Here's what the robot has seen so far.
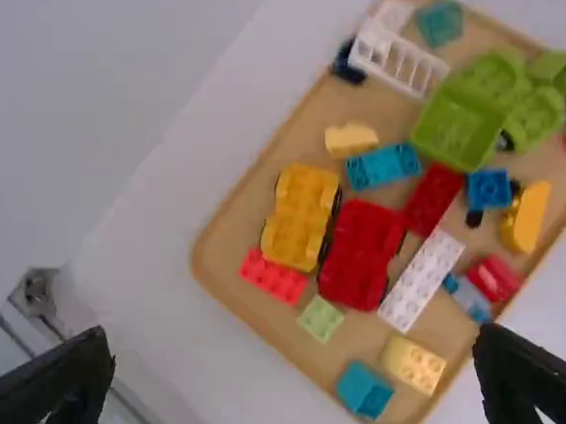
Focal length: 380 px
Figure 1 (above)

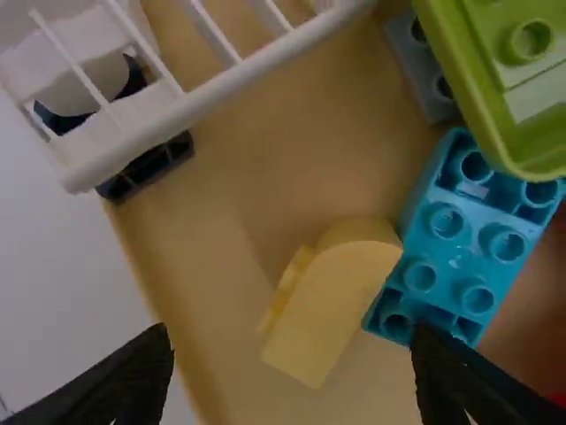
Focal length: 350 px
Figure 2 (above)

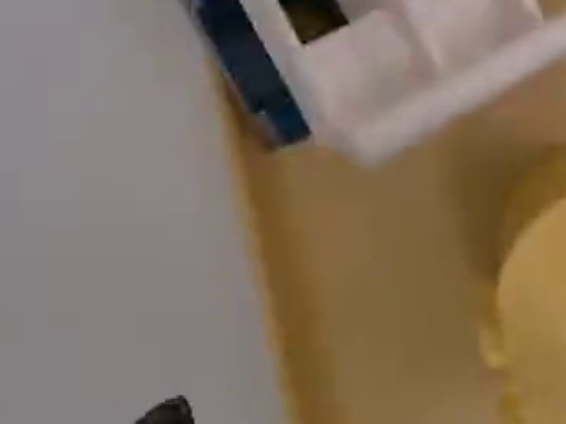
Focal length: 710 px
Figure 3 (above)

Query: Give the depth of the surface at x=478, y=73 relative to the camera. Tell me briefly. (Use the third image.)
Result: The surface at x=478, y=73 sits about 84 mm away.
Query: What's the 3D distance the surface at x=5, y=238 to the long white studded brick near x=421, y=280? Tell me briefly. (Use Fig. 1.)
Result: About 381 mm.
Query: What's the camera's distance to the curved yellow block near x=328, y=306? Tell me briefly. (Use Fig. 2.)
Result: The curved yellow block near x=328, y=306 sits about 97 mm away.
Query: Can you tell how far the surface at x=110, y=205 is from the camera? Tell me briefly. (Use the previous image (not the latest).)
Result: 137 mm, roughly.
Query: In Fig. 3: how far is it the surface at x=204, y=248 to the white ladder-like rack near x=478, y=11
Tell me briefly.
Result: That's roughly 91 mm.
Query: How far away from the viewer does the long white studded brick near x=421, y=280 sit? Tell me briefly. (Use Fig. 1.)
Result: 338 mm from the camera.
